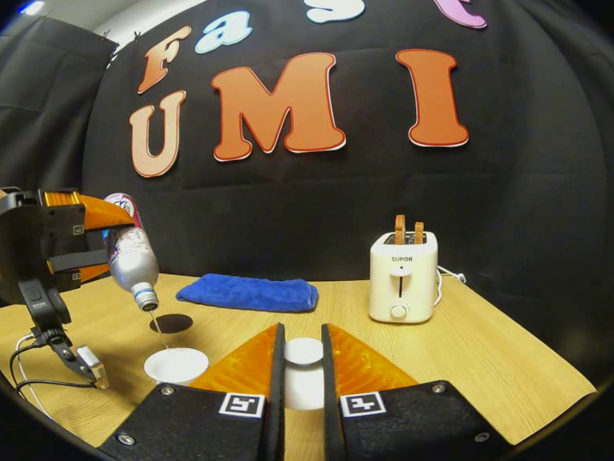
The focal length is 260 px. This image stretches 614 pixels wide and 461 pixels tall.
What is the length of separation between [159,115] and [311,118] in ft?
1.79

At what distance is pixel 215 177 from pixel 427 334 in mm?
635

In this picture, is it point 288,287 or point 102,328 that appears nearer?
point 102,328

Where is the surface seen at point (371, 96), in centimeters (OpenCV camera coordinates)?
(14.8, -33.4, 47.6)

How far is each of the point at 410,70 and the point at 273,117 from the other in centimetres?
35.8

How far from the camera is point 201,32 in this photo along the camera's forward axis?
1.892 feet

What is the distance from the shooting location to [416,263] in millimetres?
349

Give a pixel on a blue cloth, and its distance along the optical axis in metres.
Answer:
(250, 294), 0.538 metres

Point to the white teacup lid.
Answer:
(304, 377)

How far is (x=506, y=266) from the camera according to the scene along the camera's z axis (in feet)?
1.56

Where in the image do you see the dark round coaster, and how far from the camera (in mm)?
(173, 322), 417 mm

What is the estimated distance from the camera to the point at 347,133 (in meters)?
0.52

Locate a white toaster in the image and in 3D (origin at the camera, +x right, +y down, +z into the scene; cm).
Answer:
(400, 286), at (14.5, 9.9, 36.6)

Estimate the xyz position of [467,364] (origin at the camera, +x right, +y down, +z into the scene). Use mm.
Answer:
(207, 200, 233)

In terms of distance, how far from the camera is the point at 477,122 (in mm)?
413

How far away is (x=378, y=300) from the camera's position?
1.289 ft

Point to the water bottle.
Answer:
(131, 257)

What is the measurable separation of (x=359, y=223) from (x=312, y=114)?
12.10 inches

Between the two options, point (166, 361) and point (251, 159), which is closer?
point (166, 361)

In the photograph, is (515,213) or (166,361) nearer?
(166,361)

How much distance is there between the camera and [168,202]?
2.282 ft

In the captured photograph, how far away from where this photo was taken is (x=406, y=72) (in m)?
0.43

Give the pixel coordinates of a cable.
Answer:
[21,377]
